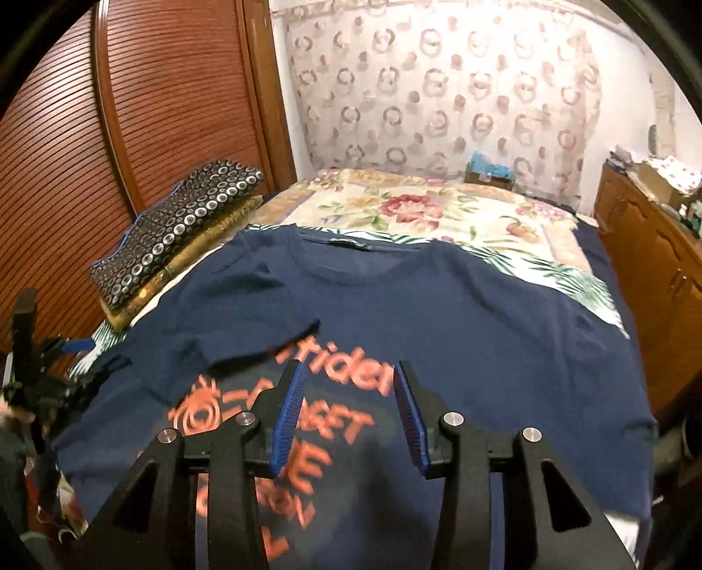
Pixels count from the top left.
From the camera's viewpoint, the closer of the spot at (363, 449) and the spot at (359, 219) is the spot at (363, 449).
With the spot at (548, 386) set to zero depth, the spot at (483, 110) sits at 1.16 m.
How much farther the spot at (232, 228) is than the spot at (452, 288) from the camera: 0.17 m.
